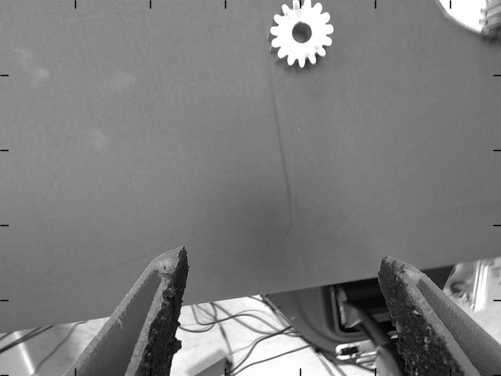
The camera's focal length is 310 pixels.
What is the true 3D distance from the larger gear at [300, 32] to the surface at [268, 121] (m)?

Looks like 0.084 m.

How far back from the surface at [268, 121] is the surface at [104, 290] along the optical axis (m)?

Just about 0.047 m.

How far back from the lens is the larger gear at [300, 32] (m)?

Around 0.276 m.

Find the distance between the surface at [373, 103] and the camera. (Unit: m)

Roughly 0.294 m.

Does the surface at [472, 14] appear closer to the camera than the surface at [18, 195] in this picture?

yes

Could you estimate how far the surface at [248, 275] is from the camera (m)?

Its depth is about 0.341 m.

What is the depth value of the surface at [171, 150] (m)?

Somewhere near 0.306 m.

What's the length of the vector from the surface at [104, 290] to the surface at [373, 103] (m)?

The distance is about 0.351 m.

